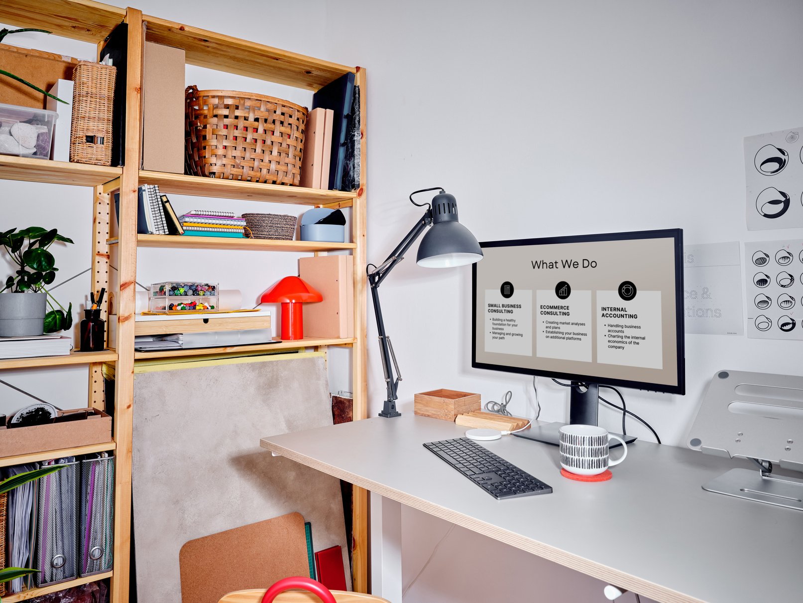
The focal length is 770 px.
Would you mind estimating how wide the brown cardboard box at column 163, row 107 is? 0.11 m
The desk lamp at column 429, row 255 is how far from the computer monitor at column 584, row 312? 0.39 m
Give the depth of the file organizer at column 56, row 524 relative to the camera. 1.92 m
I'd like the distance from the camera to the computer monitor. 1.79 m
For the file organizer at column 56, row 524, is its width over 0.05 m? yep
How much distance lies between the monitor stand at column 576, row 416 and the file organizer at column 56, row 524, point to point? 1.31 m
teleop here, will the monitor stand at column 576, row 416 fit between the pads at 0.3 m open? yep
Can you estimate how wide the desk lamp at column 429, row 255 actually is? 0.26 m
